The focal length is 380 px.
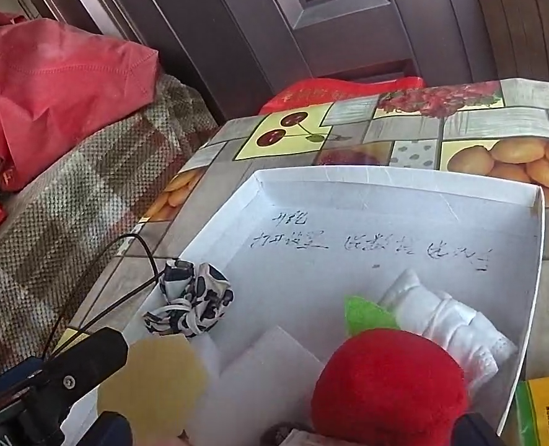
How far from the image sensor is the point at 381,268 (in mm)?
260

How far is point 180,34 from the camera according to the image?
656 millimetres

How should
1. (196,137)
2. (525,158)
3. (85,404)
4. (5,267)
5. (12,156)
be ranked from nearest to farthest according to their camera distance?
(85,404), (525,158), (5,267), (12,156), (196,137)

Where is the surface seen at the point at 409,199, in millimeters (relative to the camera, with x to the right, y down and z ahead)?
(101, -21, 279)

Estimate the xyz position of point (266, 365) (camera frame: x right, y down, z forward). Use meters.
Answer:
(-0.005, 0.084, 0.214)

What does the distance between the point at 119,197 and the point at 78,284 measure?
146 mm

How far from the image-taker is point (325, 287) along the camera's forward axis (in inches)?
10.57

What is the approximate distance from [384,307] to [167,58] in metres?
0.682

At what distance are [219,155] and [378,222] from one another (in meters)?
0.293

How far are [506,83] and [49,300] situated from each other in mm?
666

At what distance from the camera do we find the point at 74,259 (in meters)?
0.511

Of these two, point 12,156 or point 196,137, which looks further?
point 196,137

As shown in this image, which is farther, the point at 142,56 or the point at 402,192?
the point at 142,56

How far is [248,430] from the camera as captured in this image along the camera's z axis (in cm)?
18.9

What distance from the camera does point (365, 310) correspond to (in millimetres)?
182

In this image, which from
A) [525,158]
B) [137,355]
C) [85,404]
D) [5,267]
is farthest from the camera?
[5,267]

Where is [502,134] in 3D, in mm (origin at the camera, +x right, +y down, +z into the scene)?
(219, -99, 323)

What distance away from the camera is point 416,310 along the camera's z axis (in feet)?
0.574

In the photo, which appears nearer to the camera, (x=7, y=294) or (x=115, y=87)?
(x=7, y=294)

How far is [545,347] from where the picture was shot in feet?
0.548

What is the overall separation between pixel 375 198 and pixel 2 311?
0.489 m

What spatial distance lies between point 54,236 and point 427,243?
1.590 feet

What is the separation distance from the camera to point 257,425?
18.9cm
